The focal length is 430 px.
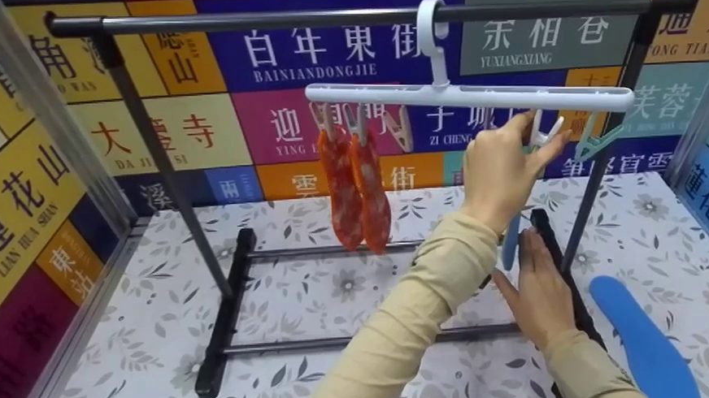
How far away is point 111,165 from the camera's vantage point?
36.75 inches

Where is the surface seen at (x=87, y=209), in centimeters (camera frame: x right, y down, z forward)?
(-53.0, 1.9, 93.7)

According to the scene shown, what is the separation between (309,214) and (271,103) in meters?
0.24

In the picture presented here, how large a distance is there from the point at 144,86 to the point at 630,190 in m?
0.98

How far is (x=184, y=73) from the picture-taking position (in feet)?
2.59

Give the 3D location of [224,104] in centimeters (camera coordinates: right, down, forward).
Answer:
(-24.2, -17.8, 83.7)

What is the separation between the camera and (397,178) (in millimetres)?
935

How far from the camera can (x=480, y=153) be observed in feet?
1.33

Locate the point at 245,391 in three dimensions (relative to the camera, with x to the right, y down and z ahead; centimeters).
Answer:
(-15.8, 28.2, 66.5)

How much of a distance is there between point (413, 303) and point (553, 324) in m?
0.23

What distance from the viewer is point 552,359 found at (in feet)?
1.57

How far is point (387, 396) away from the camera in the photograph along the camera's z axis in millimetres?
368

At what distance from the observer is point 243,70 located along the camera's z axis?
779 millimetres

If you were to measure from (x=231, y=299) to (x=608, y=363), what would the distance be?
57.4 centimetres

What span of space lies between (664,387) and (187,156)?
923 millimetres

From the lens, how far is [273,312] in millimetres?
760

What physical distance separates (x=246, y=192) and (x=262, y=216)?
0.08m

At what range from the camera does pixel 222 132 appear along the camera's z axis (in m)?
0.88
